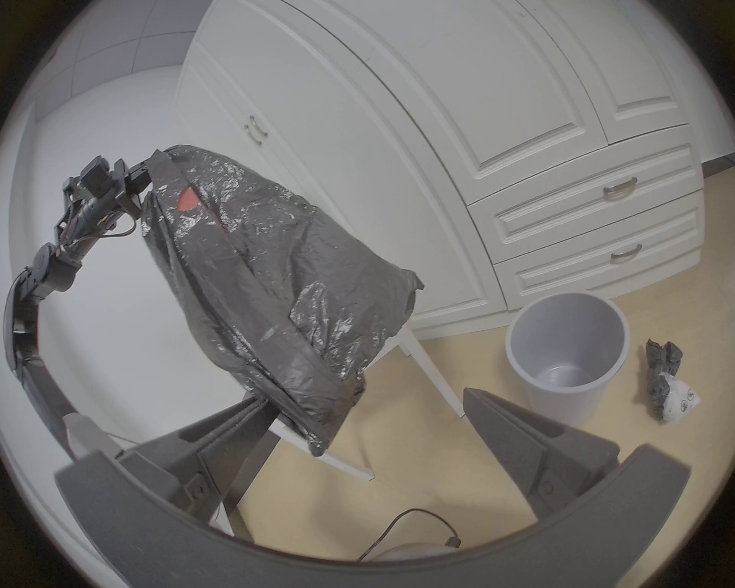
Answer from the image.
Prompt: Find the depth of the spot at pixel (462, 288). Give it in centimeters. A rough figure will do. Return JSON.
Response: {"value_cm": 60}

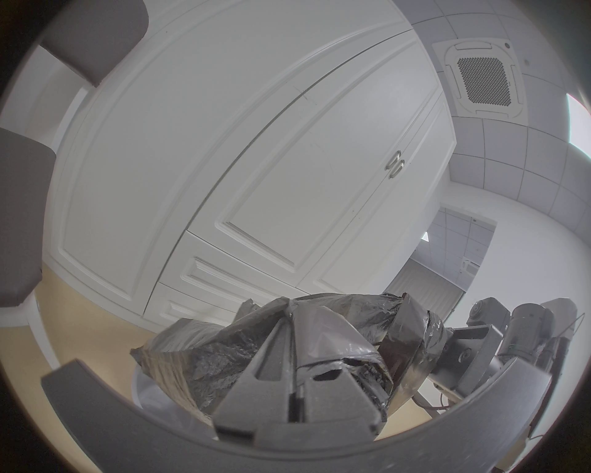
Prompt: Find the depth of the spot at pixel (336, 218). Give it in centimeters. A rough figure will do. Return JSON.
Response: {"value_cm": 51}

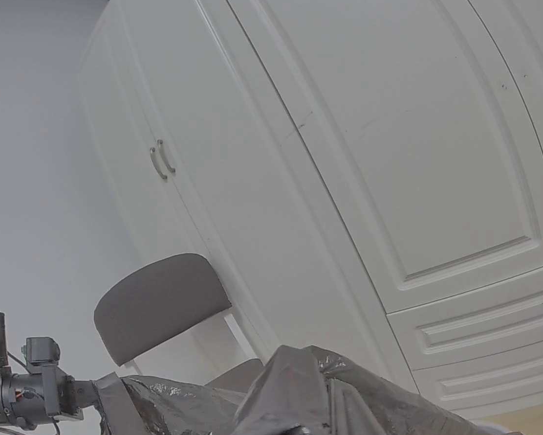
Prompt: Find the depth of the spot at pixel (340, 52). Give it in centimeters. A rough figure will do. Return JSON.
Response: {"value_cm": 42}

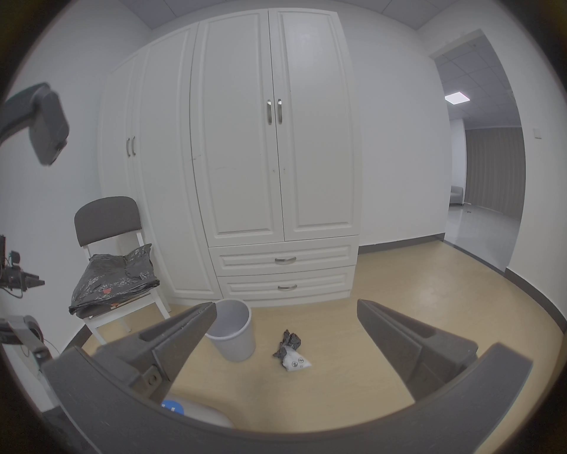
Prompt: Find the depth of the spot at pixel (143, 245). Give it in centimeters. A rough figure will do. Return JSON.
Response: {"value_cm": 67}

